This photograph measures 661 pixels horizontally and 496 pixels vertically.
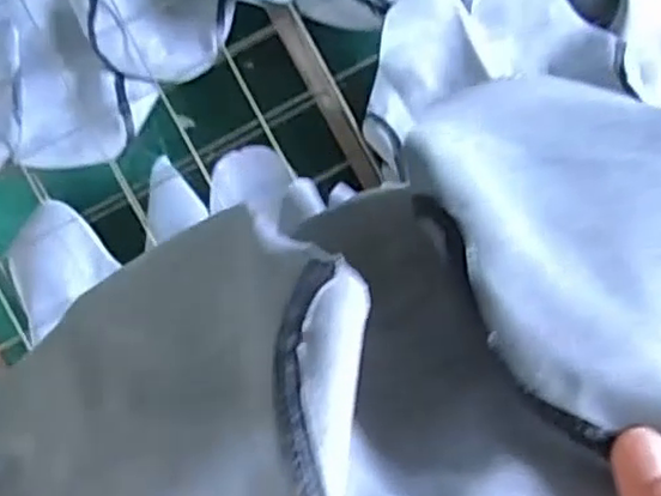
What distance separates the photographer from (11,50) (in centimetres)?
98.2

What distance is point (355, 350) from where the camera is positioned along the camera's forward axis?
0.304 meters

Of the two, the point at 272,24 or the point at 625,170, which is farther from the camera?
the point at 272,24

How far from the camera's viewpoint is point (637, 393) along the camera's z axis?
0.310 meters

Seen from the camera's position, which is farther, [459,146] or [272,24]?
[272,24]

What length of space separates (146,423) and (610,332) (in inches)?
7.31

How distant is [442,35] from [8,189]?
65.7cm

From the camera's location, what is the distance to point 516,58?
1083 mm

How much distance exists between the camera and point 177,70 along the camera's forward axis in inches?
39.18

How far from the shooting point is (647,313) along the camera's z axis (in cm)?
33.6

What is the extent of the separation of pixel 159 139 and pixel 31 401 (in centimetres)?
83.5

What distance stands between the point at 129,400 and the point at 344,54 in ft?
2.920

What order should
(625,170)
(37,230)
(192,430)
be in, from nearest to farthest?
(192,430) < (625,170) < (37,230)

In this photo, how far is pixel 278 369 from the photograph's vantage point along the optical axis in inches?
11.50

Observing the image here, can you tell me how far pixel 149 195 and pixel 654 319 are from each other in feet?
2.661

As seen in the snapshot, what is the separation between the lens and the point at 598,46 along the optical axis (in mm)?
1059

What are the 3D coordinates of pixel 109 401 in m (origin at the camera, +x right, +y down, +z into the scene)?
(-0.095, 0.066, 0.331)

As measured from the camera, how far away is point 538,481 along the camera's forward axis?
31.2cm

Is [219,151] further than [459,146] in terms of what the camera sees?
Yes

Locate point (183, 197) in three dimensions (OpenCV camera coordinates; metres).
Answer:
(-0.199, -0.069, 1.038)

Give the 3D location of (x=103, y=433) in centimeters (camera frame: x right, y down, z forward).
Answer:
(-9.3, 7.5, 31.5)

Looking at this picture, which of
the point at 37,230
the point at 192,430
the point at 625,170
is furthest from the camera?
the point at 37,230

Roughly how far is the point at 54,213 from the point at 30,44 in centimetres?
22.8
